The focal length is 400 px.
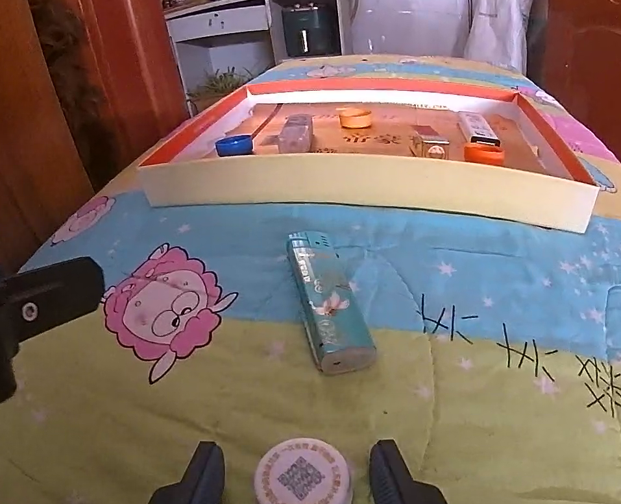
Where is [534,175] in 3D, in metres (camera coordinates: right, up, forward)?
(0.125, 0.050, 0.199)

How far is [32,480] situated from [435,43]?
2.424 meters

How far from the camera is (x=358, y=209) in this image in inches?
9.31

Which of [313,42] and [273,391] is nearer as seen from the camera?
[273,391]

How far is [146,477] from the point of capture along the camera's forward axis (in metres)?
0.115

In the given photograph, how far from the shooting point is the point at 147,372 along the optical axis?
155 mm

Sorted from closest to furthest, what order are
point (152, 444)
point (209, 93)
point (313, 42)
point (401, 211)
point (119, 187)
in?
1. point (152, 444)
2. point (401, 211)
3. point (119, 187)
4. point (313, 42)
5. point (209, 93)

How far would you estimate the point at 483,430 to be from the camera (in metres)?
0.118

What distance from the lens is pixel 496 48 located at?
53.87 inches

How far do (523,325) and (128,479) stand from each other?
0.171m

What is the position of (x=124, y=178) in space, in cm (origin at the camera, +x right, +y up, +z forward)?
(-17.1, 7.7, 34.3)

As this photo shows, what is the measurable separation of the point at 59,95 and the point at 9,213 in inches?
4.95

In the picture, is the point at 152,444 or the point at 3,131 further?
the point at 3,131

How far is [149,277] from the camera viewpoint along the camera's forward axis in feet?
0.684

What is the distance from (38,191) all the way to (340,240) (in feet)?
0.881

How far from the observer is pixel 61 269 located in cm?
10.6

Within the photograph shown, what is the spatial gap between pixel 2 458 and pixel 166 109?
0.434 m

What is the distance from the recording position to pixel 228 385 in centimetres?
14.5

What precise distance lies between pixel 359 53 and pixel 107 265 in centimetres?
224.2

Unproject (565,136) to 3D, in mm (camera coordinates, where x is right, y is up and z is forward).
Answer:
(267, 141, 352)

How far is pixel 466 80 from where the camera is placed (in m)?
0.530

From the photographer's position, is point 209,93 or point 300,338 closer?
point 300,338

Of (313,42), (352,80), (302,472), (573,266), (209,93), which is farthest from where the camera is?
(209,93)
